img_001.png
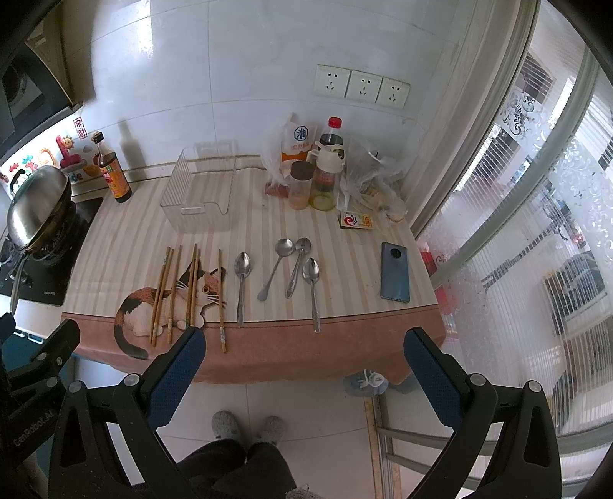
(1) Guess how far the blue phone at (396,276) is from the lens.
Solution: Approximately 517 mm.
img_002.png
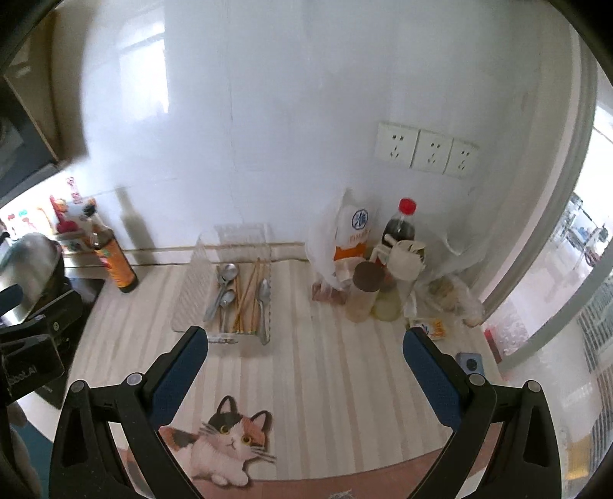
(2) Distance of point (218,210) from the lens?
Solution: Maybe 466 mm.
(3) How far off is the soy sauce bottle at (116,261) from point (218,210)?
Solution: It's about 266 mm.
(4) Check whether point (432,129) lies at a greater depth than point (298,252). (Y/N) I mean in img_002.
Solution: N
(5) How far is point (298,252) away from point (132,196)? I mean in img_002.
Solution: Close to 408 mm.
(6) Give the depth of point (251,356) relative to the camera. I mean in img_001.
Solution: Looks like 391 mm.
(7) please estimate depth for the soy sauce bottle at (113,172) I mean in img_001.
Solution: 472 mm or so.
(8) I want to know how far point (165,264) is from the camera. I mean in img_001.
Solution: Approximately 464 mm.
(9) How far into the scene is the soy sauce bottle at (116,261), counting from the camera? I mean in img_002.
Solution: The depth is 403 mm.
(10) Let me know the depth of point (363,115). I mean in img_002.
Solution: 361 mm, roughly.
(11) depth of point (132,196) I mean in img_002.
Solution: Looks like 411 mm.
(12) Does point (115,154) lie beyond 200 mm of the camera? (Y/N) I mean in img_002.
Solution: Y
